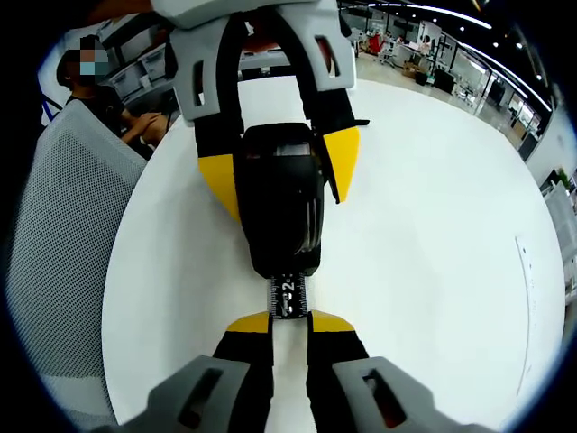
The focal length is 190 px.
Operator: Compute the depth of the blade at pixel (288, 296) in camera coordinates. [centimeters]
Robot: About 11.6 cm.
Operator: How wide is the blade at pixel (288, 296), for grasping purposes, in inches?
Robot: About 0.9 in.
